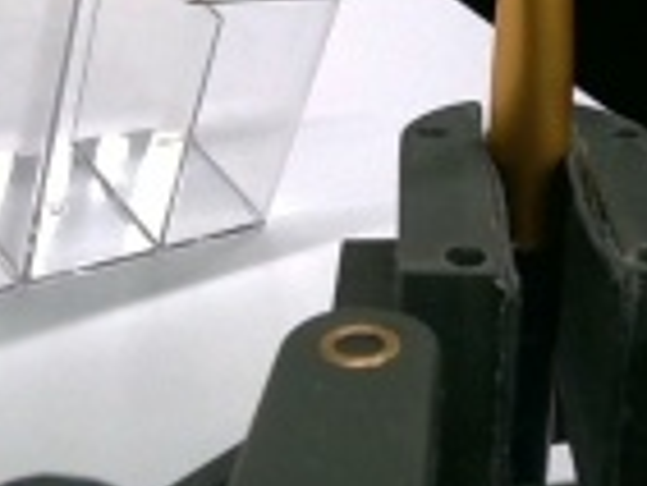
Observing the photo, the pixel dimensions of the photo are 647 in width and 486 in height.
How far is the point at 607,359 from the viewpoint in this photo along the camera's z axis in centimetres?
8.1

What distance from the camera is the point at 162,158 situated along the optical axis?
0.271 m

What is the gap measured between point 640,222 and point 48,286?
0.218m

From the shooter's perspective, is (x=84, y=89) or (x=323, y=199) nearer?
(x=84, y=89)

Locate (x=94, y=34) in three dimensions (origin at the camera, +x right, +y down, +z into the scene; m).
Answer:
(-0.052, -0.048, 0.230)

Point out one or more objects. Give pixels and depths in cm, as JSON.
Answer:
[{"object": "gold-and-black pen", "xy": [534, 20], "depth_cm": 8.9}]

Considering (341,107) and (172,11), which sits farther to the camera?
(341,107)

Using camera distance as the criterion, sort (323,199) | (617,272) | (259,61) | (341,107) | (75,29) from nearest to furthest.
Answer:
1. (617,272)
2. (75,29)
3. (259,61)
4. (323,199)
5. (341,107)

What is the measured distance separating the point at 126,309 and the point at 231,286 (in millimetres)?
33

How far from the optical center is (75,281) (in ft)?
0.919

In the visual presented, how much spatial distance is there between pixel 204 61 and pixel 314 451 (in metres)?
0.205

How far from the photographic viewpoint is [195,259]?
0.302m

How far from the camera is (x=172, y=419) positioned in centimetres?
25.3

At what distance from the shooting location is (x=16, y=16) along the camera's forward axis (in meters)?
0.214

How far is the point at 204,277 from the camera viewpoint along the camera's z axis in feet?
0.975

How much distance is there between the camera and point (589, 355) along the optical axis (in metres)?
0.086

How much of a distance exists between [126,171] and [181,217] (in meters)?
0.031

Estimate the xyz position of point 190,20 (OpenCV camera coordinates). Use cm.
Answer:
(-3.2, -5.5, 24.5)
